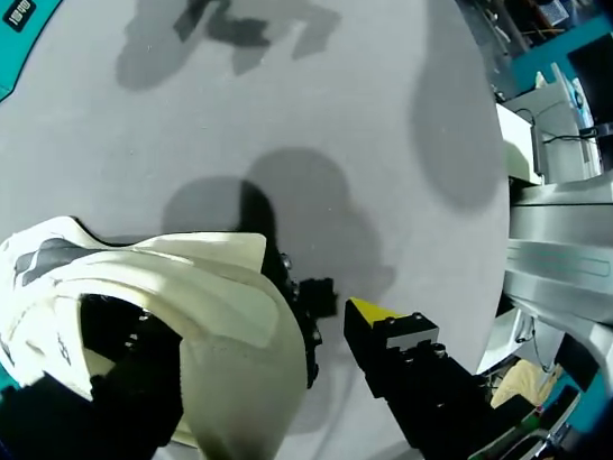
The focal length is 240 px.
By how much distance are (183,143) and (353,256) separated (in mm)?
135

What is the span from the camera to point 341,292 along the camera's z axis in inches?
6.21

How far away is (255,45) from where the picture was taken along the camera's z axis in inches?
5.26

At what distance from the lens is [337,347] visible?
0.161m

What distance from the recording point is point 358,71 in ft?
0.487

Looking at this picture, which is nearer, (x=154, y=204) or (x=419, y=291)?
(x=154, y=204)

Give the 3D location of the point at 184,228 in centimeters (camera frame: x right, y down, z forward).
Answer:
(-7.7, 0.0, 13.7)

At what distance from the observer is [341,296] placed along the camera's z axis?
15.8 cm

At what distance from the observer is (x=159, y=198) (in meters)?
0.132

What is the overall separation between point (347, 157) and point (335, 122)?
0.084ft

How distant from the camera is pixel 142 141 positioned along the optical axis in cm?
12.6

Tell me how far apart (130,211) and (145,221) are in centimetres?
1.4

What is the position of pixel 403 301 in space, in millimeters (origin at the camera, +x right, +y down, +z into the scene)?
(75, 56, 167)

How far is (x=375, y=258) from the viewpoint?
16.0cm

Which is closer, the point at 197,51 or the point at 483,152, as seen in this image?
the point at 197,51

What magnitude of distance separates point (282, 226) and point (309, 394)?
0.139 meters

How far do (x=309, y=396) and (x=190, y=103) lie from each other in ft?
0.783

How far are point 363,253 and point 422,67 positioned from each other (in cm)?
17.3

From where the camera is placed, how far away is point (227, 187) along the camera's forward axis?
14.0 centimetres

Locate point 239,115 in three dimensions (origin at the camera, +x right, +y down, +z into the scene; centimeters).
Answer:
(-4.3, -7.4, 13.7)
